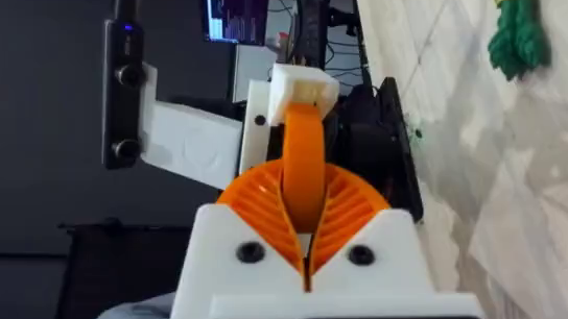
Along the camera's viewing axis, point (470,207) is 0.325 m out.
From the viewpoint of this photo, point (117,105) is 0.307 m away.
From the lens, point (284,247) is about 0.151 m away.
In this photo, of point (57,156) and point (363,286), the more distant one is point (57,156).
The z-distance from the camera to point (293,287) is 0.127 m.
